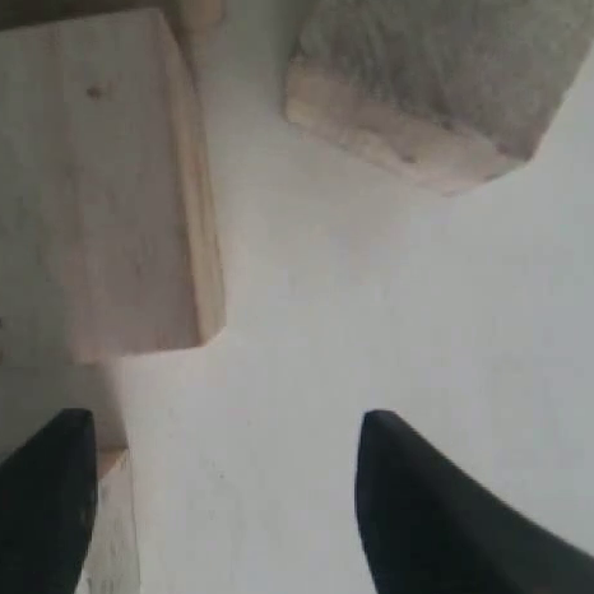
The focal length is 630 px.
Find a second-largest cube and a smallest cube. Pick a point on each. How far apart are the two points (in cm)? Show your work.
Second-largest cube: at (24, 191), depth ≈ 10.8 cm
Smallest cube: at (114, 537), depth ≈ 14.5 cm
Offset in the image plane ≈ 7.5 cm
Depth offset = 14.5 - 10.8 = 3.7 cm
Distance = √(offset in the image plane² + depth offset²) = √(7.5² + 3.7²) = 8.4 cm
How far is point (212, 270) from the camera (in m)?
0.141
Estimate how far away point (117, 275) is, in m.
0.108
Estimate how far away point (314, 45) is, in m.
0.116
